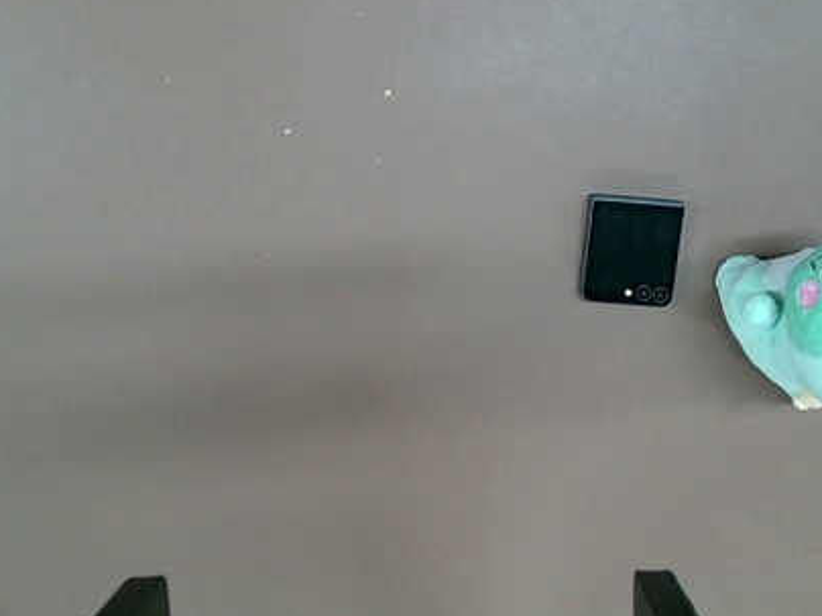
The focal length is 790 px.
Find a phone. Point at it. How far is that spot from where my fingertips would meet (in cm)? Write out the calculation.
Where the fingertips would meet: at (402, 588), depth ≈ 16.4 cm
Phone: at (633, 232), depth ≈ 61.3 cm
Ahead = object depth − fingertip depth = 61.3 − 16.4 = 44.9 cm
Right of the fingertips ≈ 15.0 cm
Down from the fingertips ≈ -11.4 cm
Total distance = √(ahead² + right² + down²) = √(44.9² + 15.0² + (-11.4)²) = 48.7 cm
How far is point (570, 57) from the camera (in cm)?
58.9
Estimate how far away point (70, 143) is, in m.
0.613
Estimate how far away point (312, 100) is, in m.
0.601
